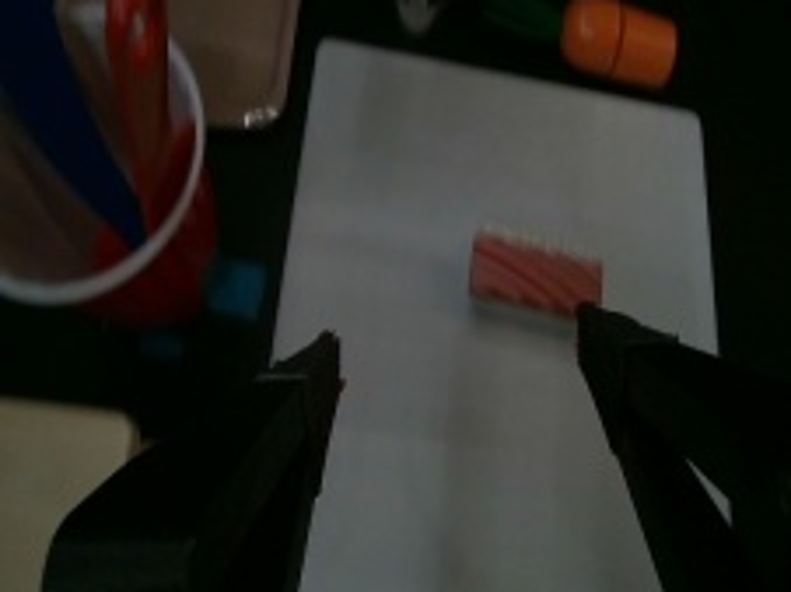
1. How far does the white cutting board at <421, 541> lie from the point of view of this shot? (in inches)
11.6 in
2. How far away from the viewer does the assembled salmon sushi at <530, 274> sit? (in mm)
298 mm
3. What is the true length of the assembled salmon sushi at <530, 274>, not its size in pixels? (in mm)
73 mm
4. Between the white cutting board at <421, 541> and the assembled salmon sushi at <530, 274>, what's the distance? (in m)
0.122 m
